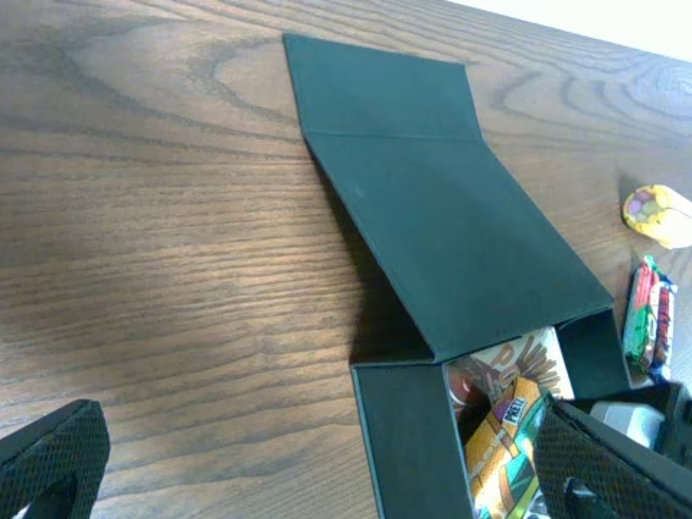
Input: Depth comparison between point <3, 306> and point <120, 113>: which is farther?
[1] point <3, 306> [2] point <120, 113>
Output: [2]
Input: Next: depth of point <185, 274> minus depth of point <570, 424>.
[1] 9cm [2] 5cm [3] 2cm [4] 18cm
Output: [4]
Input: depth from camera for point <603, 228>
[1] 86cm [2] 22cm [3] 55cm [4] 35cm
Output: [3]
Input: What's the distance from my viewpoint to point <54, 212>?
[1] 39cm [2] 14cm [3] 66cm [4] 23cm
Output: [4]
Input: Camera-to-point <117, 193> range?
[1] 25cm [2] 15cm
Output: [1]
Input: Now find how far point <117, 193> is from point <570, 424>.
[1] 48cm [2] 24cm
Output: [2]
